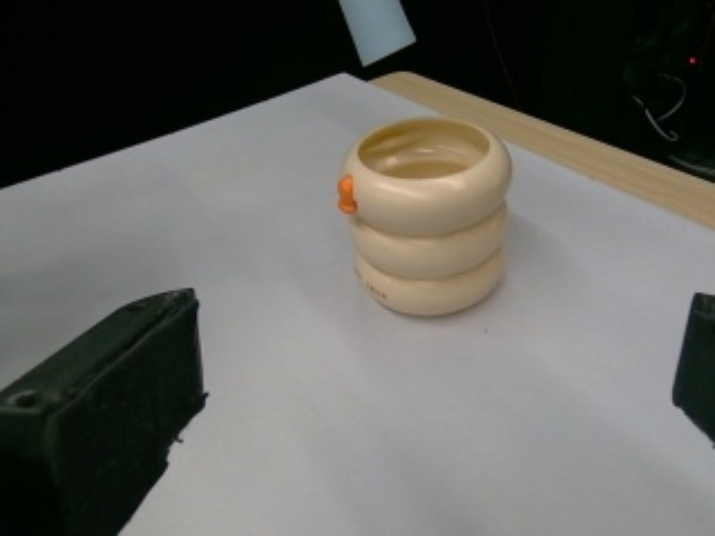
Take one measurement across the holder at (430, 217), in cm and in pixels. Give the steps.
True size ≈ 12.8 cm
Opposite edges: (424, 117), (424, 316)
Size in pixels = 316 - 117 = 199 px
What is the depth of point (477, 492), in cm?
23.1
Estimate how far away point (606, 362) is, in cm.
27.9
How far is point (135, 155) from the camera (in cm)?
54.2
